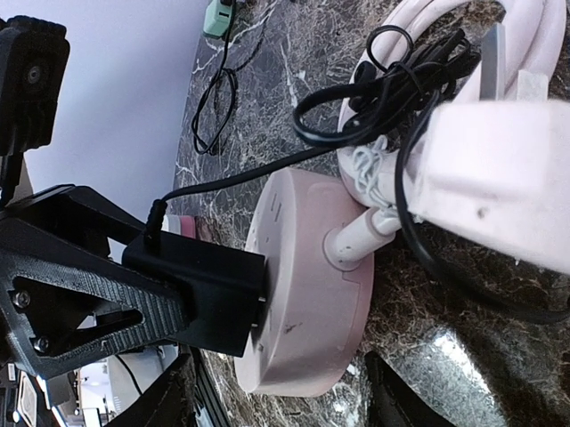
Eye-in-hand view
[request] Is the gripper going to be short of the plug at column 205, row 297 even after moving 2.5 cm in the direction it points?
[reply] No
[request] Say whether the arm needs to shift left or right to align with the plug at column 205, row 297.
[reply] left
